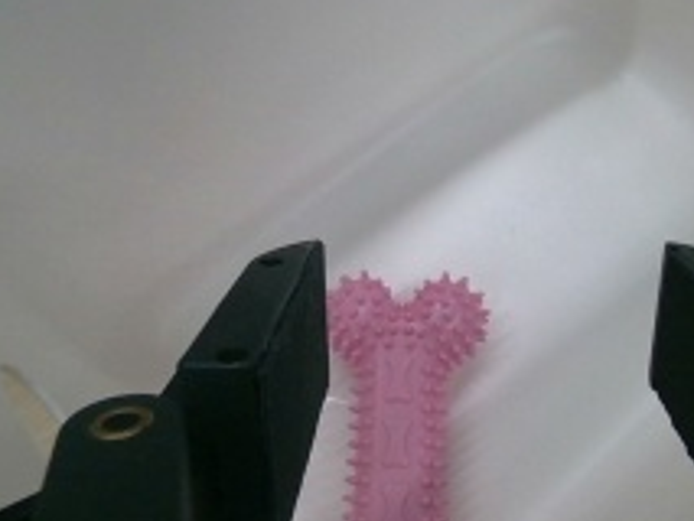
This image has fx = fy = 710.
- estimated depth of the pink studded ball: Can't see any pink studded ball
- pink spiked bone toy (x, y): column 392, row 470
